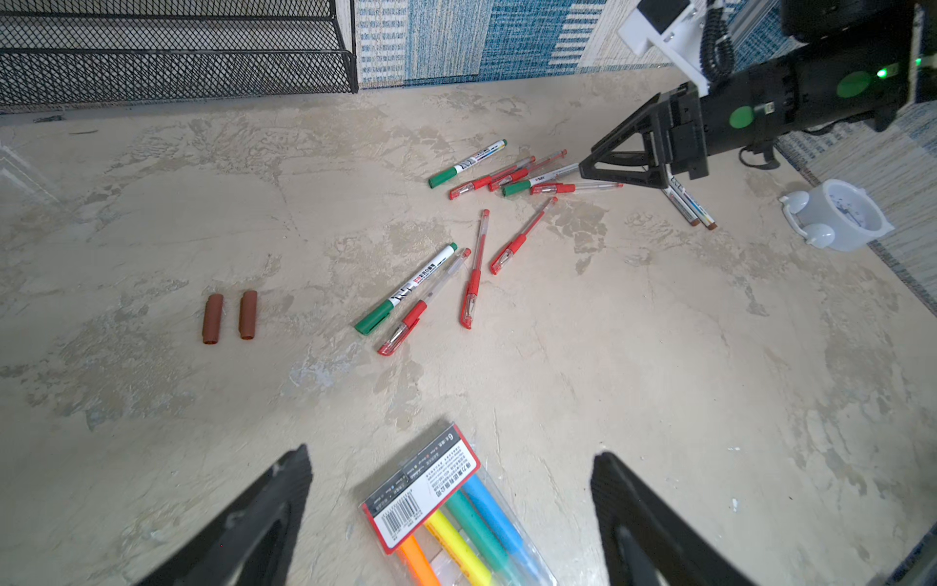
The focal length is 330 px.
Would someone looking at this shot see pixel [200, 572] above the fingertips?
No.
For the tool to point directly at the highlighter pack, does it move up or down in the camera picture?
Down.
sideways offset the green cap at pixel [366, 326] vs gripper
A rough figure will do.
Left by 3 in.
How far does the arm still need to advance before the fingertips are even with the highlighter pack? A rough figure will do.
~4 in.
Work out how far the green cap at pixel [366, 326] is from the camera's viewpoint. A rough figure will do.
~12 in.
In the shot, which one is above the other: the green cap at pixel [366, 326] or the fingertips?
The green cap at pixel [366, 326].
